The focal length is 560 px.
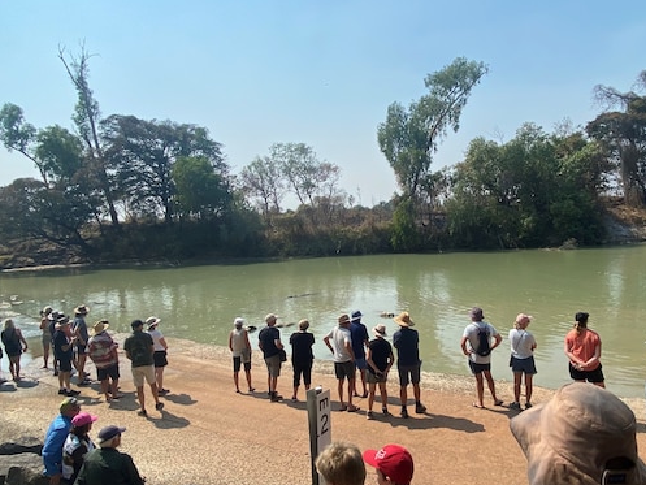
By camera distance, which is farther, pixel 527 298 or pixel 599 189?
pixel 599 189

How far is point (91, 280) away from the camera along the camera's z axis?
4172cm

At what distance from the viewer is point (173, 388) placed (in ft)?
38.8

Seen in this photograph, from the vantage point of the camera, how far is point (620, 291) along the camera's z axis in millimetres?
22996

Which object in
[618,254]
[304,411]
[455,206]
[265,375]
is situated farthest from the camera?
[455,206]

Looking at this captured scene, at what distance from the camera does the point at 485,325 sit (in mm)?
8703

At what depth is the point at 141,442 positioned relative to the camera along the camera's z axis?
8701mm

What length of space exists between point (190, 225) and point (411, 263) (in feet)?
79.7

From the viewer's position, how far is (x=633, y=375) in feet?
38.0

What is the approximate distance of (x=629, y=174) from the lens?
2128 inches

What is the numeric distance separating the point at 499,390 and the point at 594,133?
5305 centimetres

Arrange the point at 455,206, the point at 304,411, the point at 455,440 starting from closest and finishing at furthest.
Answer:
1. the point at 455,440
2. the point at 304,411
3. the point at 455,206

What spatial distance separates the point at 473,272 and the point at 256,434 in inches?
1076

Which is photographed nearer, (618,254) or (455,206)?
(618,254)

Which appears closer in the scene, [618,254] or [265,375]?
[265,375]

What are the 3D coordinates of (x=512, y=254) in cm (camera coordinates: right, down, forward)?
(1586, 98, 4529)

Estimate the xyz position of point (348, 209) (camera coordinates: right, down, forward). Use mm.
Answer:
(2839, -3284, 58188)

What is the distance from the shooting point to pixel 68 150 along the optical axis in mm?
56734

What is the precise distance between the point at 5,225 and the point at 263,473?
170 feet

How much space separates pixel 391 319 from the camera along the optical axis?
20210 millimetres

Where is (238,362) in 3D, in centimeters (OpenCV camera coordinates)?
(-166, 239, 1113)

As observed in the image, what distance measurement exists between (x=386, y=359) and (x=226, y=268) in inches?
1505

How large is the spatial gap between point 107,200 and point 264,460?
5212cm
